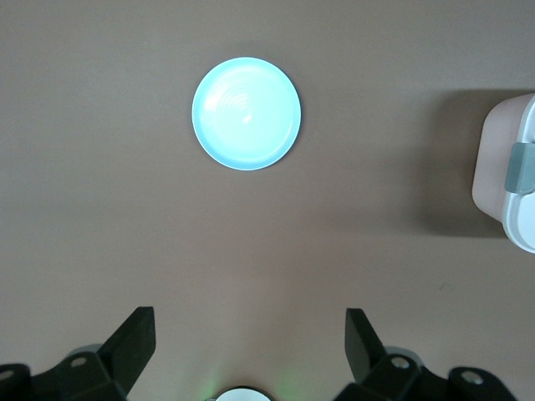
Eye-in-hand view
Horizontal and vertical move so the jaws point at the box near x=508, y=172? Use a full sentence.

To face the box near x=508, y=172 head-on, the hand should translate 12.9 in to the right and 3.2 in up.

What's the range from the camera to the box near x=508, y=172? Use a full sentence.

Seen from the camera, the box near x=508, y=172 lies at a depth of 16.8 in.

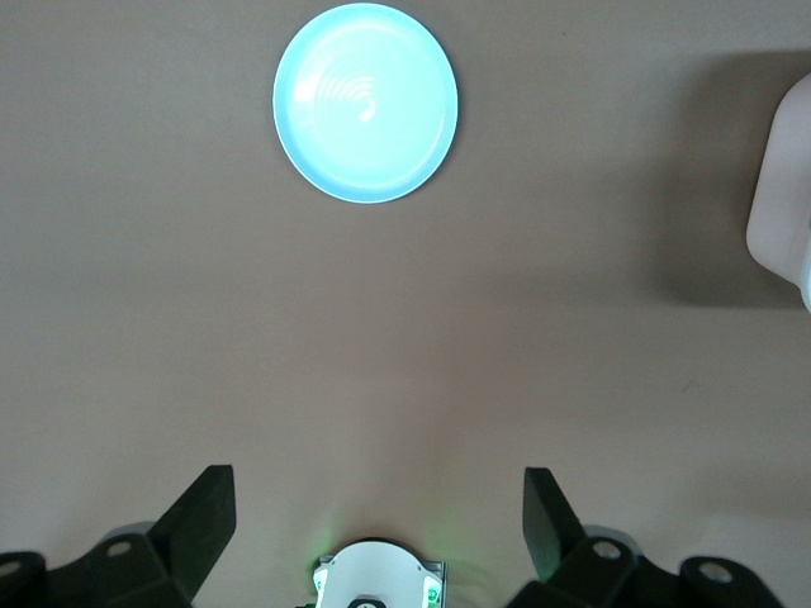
Horizontal and vertical move so the jaws point at the blue plate near x=365, y=103? Use a full sentence.

To face the blue plate near x=365, y=103 head-on, the hand should translate 1.4 in to the left and 9.4 in up.

What's the range from the camera to the blue plate near x=365, y=103? Use a full sentence.

Seen from the camera, the blue plate near x=365, y=103 lies at a depth of 19.3 in.

